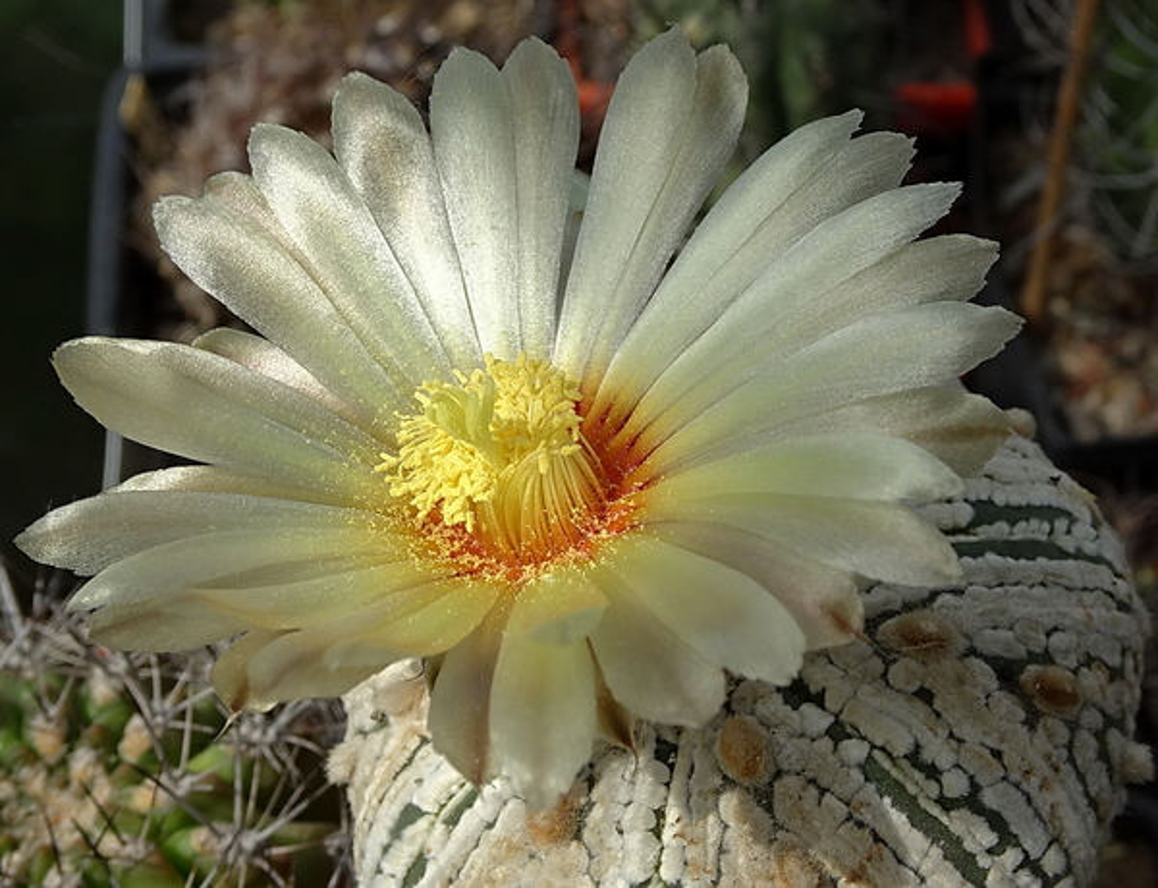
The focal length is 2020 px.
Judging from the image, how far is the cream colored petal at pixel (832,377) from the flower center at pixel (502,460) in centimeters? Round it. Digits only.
3
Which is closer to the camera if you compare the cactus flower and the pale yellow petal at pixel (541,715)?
pale yellow petal
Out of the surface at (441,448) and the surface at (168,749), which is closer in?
surface at (441,448)
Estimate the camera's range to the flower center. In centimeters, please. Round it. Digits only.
14
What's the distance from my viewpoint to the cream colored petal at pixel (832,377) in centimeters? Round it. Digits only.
12
